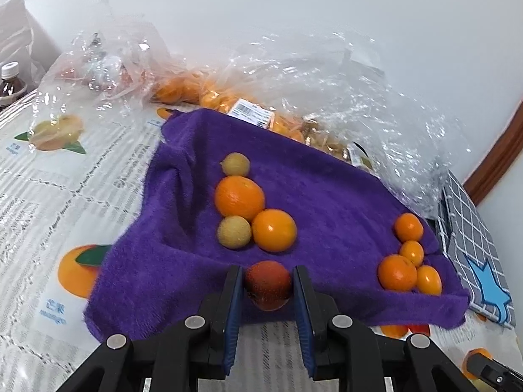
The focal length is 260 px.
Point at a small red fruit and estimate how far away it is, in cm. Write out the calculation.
Position in the image: (268, 283)
Edges: (259, 262), (280, 308)
Size in the image = sqrt((280 - 259)**2 + (308 - 262)**2) = 51 px
Physical size ~ 2.4 cm
Distance = focal length * physical size / size in the image = 260 * 2.4 / 51 = 12.2 cm
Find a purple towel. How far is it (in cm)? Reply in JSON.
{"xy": [330, 210], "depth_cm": 29.4}
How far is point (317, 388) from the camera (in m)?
0.135
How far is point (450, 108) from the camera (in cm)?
45.2
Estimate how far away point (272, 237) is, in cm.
18.8
